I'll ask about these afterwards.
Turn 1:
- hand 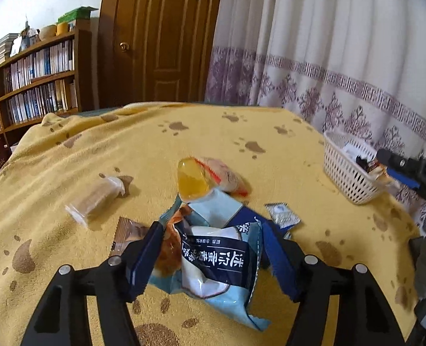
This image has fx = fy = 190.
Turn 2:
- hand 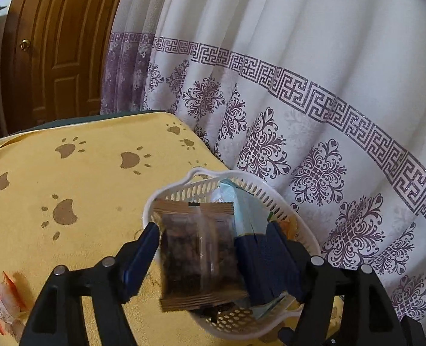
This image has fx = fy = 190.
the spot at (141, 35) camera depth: 59 cm
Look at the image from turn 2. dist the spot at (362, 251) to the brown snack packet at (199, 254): 22 cm
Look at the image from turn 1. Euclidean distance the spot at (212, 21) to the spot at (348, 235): 140 cm
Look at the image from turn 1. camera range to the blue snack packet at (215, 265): 10 cm
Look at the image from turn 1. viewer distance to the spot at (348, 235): 20 cm
